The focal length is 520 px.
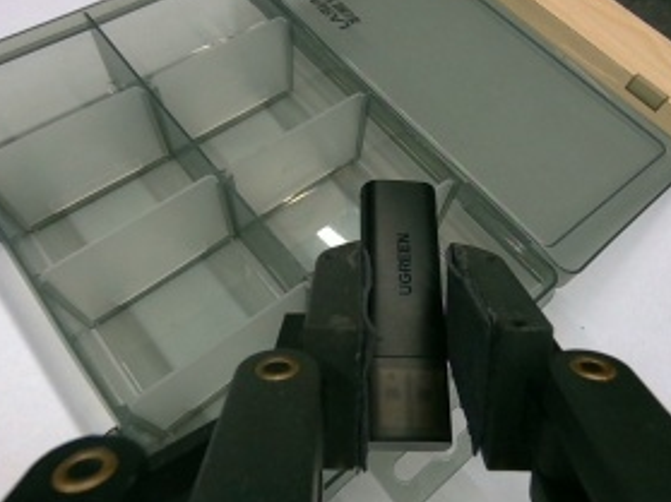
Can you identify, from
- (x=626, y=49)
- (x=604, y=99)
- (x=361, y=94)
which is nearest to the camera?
(x=361, y=94)

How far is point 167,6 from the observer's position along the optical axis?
0.222m

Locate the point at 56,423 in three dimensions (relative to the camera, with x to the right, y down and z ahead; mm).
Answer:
(-92, 57, 175)

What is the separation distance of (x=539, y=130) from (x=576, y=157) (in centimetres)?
2.0

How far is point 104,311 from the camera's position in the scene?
0.188 metres

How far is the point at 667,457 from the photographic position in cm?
5.3

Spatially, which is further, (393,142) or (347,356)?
(393,142)

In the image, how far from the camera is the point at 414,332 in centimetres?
9.0

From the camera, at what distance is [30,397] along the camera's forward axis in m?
0.179

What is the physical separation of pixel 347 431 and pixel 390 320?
0.90 inches

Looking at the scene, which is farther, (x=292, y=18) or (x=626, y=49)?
(x=626, y=49)

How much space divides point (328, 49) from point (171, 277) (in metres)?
0.108

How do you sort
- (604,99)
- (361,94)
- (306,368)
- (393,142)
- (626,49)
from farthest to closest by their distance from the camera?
(626,49) → (604,99) → (393,142) → (361,94) → (306,368)

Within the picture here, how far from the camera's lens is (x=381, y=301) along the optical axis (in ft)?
0.306

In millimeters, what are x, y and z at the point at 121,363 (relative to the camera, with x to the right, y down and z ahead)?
(-74, 39, 184)

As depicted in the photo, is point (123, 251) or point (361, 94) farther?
point (361, 94)

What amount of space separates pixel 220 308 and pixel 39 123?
106mm

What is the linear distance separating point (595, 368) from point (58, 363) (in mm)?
176

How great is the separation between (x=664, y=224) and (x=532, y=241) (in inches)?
3.86

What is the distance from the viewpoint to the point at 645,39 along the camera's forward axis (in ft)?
1.012

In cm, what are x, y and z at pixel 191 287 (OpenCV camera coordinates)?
(-5.4, 1.4, 19.9)

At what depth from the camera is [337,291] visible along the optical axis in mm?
84

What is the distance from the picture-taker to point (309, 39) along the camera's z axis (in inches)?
8.27
